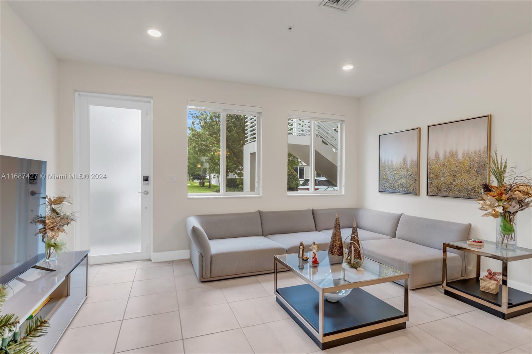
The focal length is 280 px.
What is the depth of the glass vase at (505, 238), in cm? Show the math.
Edge pixels: (501, 216), (501, 249)
True size ~ 31.8 cm
Apparent size = 249 - 216 = 33 px
Depth = focal length * true size / apparent size = 280 * 31.8 / 33 = 269.8 cm
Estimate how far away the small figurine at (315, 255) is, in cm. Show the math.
Edge pixels: (314, 241), (315, 266)
True size ~ 23.9 cm
Apparent size = sqrt((315 - 314)**2 + (266 - 241)**2) = 25 px
Depth = focal length * true size / apparent size = 280 * 23.9 / 25 = 267.7 cm
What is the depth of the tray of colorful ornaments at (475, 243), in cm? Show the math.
Edge pixels: (467, 241), (483, 244)
True size ~ 17.5 cm
Apparent size = sqrt((483 - 467)**2 + (244 - 241)**2) = 16 px
Depth = focal length * true size / apparent size = 280 * 17.5 / 16 = 306.2 cm
